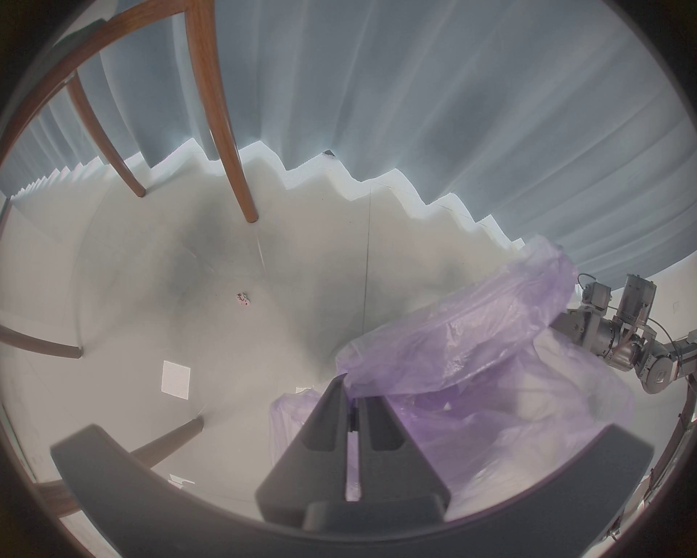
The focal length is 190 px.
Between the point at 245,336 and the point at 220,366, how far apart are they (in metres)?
0.074

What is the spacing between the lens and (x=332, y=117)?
0.347 meters

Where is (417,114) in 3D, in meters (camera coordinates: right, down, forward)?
(0.142, -0.339, 0.297)

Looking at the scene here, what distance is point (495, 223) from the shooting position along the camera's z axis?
0.606 meters

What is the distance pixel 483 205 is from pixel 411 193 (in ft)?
0.768

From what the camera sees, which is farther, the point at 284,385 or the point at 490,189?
the point at 490,189

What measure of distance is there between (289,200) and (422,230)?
14.11 inches

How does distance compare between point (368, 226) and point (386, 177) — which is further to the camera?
point (386, 177)

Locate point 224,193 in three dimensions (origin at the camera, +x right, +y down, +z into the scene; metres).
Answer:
(-0.298, -0.205, 0.376)

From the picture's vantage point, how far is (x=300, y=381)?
1.015ft

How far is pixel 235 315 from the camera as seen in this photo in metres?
0.314

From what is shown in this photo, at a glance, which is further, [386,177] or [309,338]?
[386,177]

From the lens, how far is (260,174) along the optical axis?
41.7 centimetres

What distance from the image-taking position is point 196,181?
0.362m

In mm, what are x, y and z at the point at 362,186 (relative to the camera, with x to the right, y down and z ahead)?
(36, -256, 488)

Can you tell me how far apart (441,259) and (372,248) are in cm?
20.6

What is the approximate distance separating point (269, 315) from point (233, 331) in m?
0.074

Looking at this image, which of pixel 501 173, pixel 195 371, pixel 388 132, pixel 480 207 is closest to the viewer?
pixel 195 371

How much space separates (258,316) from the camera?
1.067 feet

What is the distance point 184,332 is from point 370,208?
50.1cm

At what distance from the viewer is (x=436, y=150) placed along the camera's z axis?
1.217ft

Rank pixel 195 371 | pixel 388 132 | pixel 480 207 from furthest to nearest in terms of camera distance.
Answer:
1. pixel 480 207
2. pixel 388 132
3. pixel 195 371

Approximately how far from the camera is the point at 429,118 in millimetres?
323
